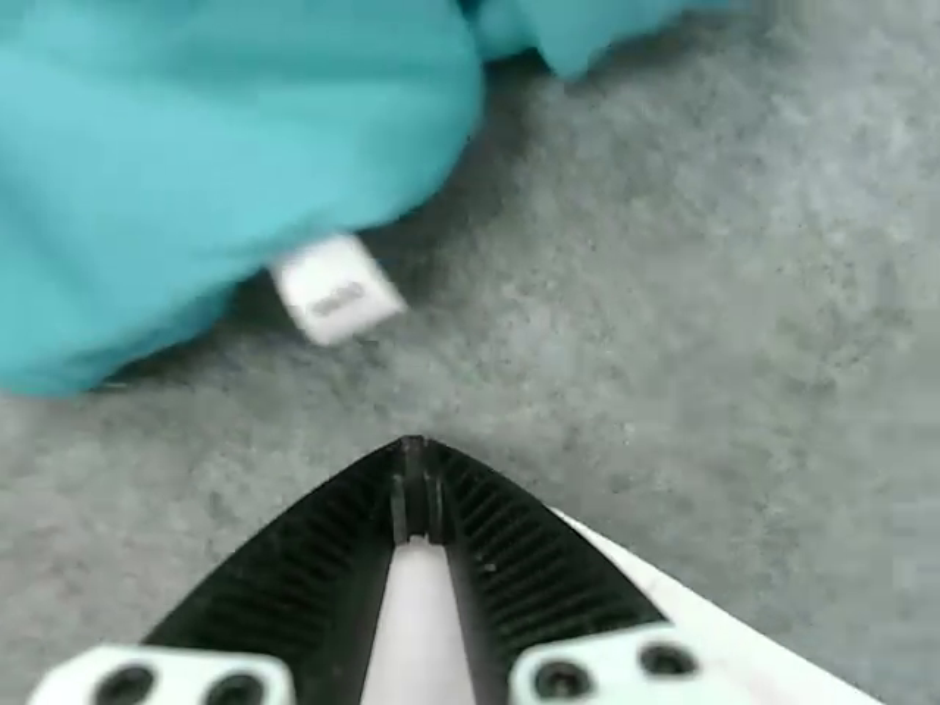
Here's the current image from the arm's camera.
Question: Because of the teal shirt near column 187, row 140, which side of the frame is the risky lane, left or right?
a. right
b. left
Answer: b. left

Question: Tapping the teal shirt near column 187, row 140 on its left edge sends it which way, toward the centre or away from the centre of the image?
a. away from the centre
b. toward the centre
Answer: b. toward the centre

